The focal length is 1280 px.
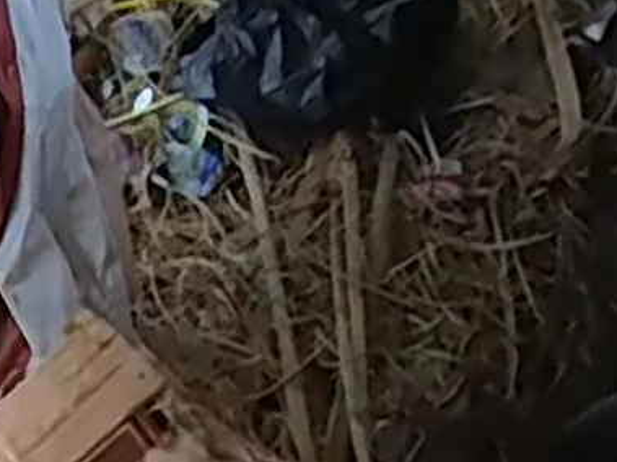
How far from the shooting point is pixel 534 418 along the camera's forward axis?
4.199 ft

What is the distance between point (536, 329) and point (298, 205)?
30.5 cm

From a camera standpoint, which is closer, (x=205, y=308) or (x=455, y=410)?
(x=455, y=410)

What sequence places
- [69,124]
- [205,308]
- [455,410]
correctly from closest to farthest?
1. [69,124]
2. [455,410]
3. [205,308]

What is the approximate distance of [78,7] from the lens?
5.251 feet

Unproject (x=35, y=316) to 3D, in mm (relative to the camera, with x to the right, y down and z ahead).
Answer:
(-238, 74, 1097)

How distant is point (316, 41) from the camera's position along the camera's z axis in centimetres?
152.2

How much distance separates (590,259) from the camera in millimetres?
1398

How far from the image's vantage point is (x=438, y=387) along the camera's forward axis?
1275 millimetres

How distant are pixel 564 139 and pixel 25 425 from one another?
810 millimetres

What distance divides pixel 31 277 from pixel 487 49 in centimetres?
75.6

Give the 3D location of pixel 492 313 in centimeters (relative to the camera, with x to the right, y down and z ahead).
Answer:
(18.9, 8.8, 137.3)

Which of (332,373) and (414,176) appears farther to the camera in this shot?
(414,176)

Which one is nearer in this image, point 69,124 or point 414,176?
point 69,124

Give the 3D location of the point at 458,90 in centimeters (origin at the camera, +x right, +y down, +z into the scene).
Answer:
(17.6, -16.7, 160.2)

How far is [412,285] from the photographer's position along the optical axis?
1403 millimetres

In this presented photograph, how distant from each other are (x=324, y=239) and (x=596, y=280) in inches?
11.60

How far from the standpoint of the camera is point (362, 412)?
4.033ft

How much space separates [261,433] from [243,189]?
0.339 metres

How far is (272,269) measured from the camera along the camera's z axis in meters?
1.411

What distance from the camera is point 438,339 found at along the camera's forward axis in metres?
1.346

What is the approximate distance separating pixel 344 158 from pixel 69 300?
479 mm

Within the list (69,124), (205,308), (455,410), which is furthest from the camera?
(205,308)
